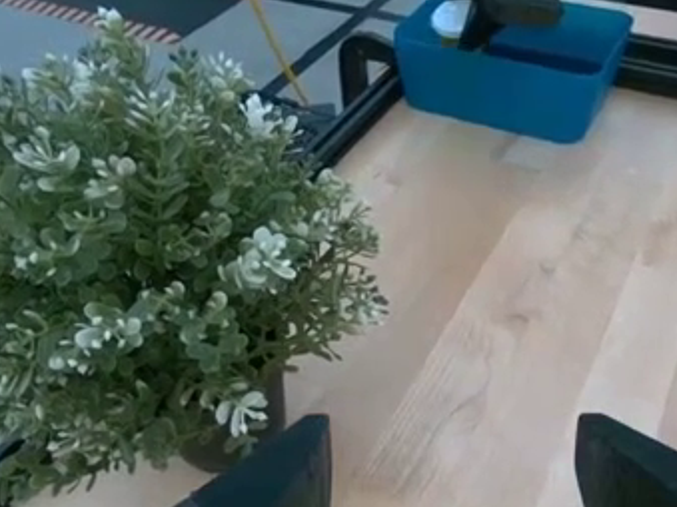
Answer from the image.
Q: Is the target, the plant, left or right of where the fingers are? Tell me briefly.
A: Confirmed: left.
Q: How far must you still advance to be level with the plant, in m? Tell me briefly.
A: The plant: 0.127 meters.
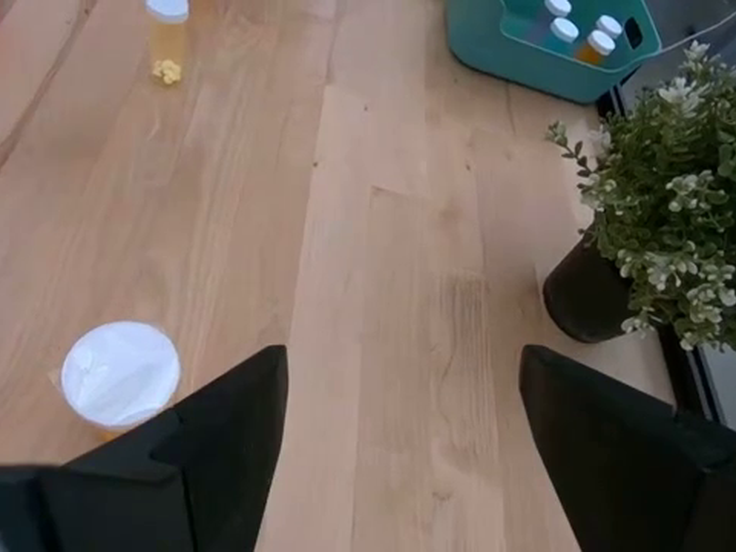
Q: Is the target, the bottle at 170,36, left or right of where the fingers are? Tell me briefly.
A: Confirmed: left.
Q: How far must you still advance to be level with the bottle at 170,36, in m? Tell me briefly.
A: The bottle at 170,36: 0.276 meters.
